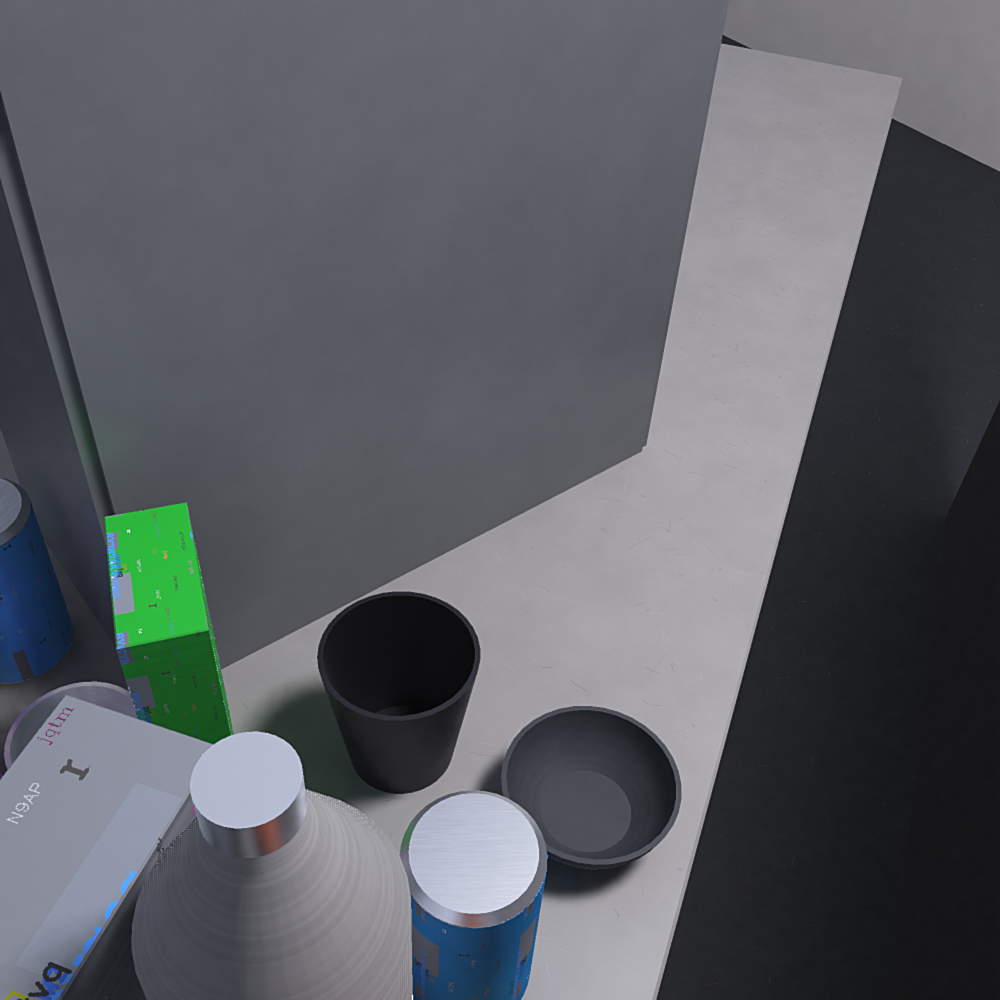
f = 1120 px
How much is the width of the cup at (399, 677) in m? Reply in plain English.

The cup at (399, 677): about 0.083 m.

